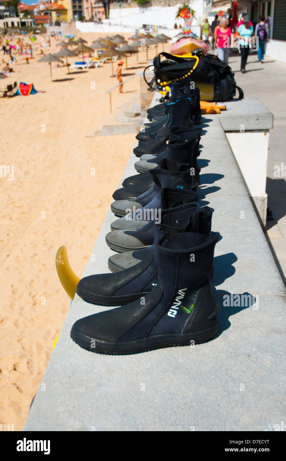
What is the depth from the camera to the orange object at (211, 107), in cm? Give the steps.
Edge pixels: (200, 107), (226, 107)
Actual size parallel to the image plane: about 37.1 cm
Size in pixels = 226 - 200 = 26 px
Focal length: about 390 px
Distance from the camera = focal length * actual size / size in pixels = 390 * 37.1 / 26 = 556.5 cm
